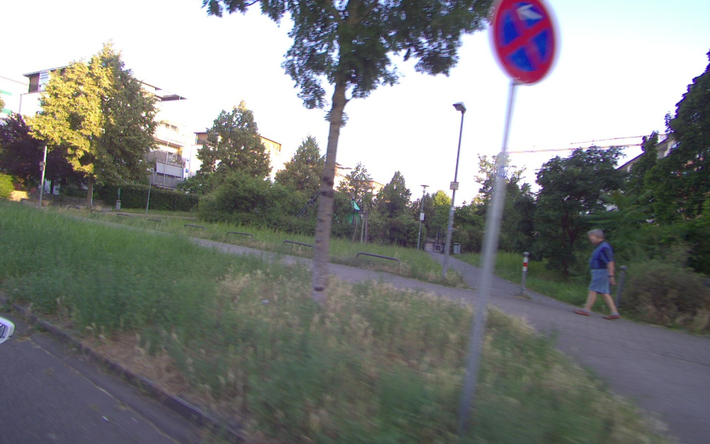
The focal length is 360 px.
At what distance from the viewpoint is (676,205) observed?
68.9 feet

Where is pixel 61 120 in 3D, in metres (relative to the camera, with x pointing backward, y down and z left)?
(-22.58, -6.67, 18.23)

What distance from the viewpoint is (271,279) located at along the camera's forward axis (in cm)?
664

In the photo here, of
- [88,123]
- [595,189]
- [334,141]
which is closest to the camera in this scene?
[334,141]

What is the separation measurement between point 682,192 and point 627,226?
1791cm

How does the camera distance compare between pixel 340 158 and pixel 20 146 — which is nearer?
pixel 340 158

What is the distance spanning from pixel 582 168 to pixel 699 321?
6.42 metres

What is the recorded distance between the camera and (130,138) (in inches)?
949

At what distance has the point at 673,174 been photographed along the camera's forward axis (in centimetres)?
2151

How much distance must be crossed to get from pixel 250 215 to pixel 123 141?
9.92 metres

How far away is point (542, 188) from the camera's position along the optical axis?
13.9 m

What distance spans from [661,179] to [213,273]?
27.8 m

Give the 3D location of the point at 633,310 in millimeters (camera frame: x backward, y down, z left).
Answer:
(-7856, 1623, -5955)

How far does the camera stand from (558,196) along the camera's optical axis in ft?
41.4

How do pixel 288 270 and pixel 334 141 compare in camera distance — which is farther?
pixel 288 270

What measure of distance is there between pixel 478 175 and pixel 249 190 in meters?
63.5

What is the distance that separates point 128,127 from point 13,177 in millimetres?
14549

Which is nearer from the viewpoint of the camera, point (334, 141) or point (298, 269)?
point (334, 141)

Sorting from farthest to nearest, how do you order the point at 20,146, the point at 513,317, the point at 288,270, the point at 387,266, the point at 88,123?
the point at 20,146
the point at 88,123
the point at 387,266
the point at 288,270
the point at 513,317

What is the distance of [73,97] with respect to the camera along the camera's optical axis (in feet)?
78.8

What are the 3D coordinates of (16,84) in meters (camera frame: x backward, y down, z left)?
(-61.98, -24.04, 57.84)

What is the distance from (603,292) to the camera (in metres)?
7.24

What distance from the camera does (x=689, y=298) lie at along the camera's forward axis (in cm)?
731
